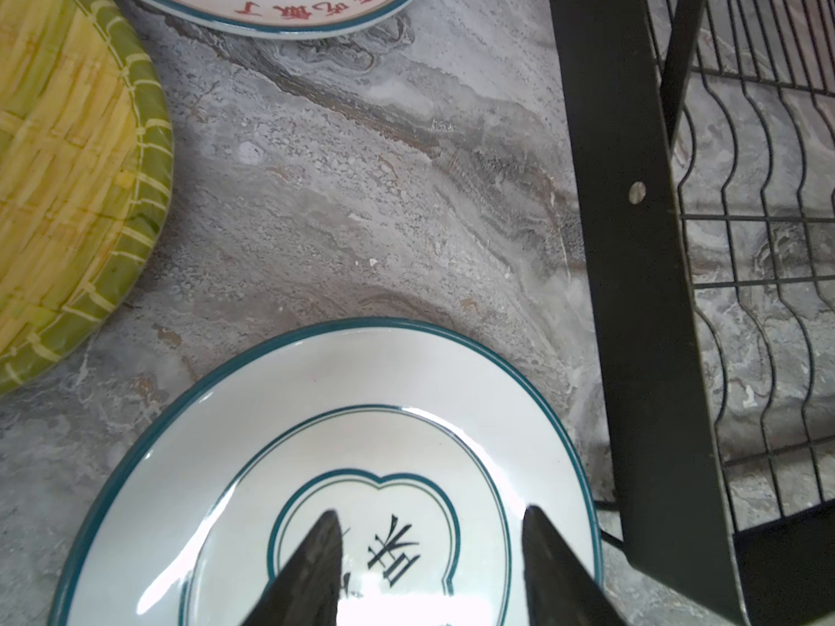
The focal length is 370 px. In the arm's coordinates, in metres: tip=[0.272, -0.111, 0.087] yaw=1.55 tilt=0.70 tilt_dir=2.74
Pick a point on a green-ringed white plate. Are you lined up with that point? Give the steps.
Green-ringed white plate: pixel (370, 399)
Going straight down, the gripper lands at: (377, 472)
Gap right in the picture ≈ -0.004 m
Gap up in the picture ≈ 0.029 m
Picture right, in the arm's axes = (cos(yaw), sin(yaw)) = (cos(1.55), sin(1.55)) = (0.021, 1.000)
Picture up, in the arm's axes = (-sin(yaw), cos(yaw)) = (-1.000, 0.021)
Move = gap right × picture right + gap up × picture up = -0.004 × (0.021, 1.000) + 0.029 × (-1.000, 0.021) = (-0.029, -0.003) m
New position = tip + move = (0.272, -0.111) + (-0.029, -0.003) = (0.243, -0.114) m
Length of the move = √((-0.029)² + (-0.003)²) = 0.029 m
Lined up (within 0.02 m)? 0.029 ≥ 0.02, so no
